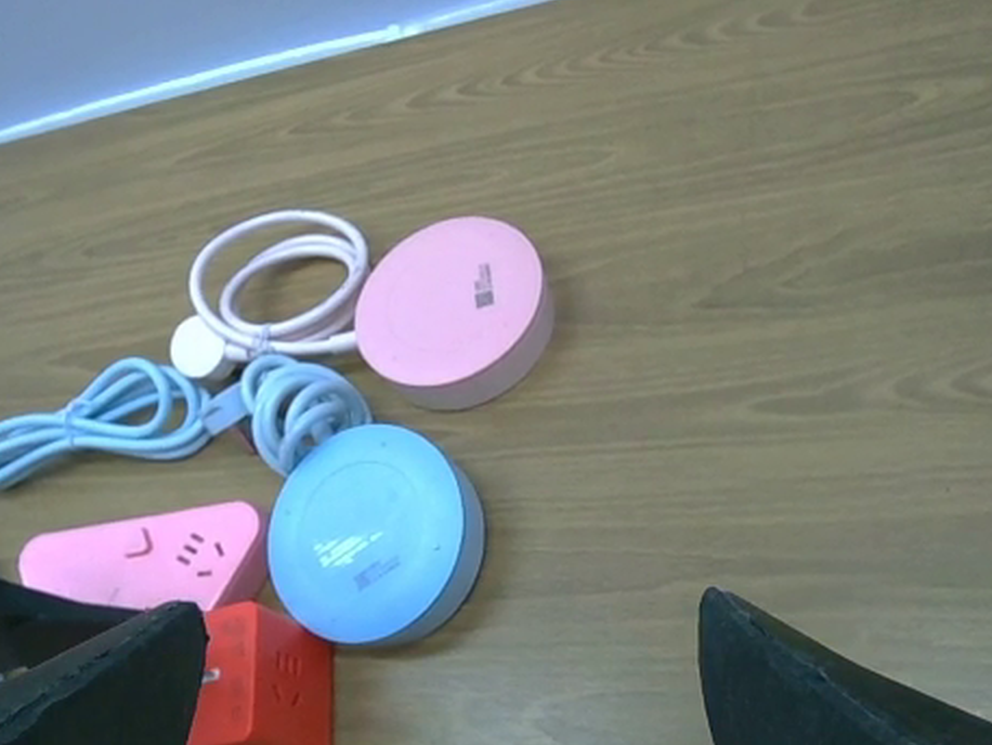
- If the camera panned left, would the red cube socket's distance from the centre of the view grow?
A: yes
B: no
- B
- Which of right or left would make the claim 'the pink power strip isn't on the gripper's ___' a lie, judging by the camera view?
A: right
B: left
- B
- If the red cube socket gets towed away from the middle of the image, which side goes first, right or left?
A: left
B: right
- A
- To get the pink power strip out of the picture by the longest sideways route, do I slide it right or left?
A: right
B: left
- A
